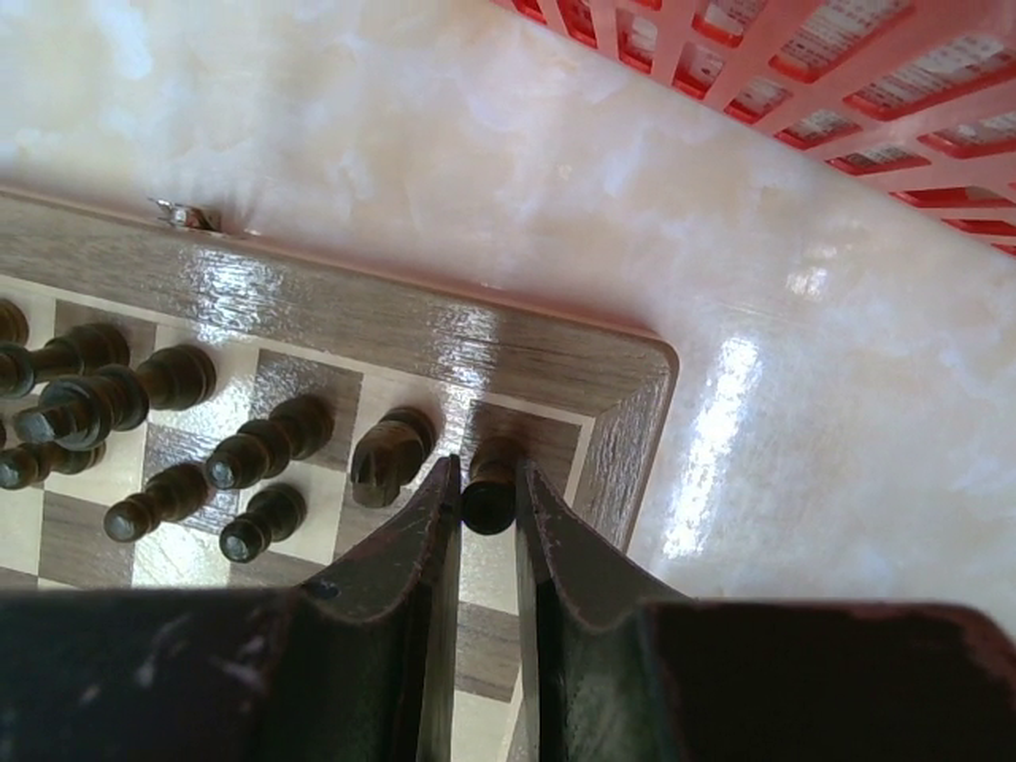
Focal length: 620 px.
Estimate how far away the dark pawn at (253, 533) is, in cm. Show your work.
True size ≈ 2.7 cm
Edge pixels: (228, 559), (297, 490)
Size in the image = √((297 − 228)² + (559 − 490)²) = 98 px
Distance = focal length × true size ÷ size in the image = 620 × 2.7 ÷ 98 = 17.1 cm
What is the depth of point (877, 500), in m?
0.19
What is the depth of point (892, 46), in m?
0.08
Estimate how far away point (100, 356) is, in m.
0.17
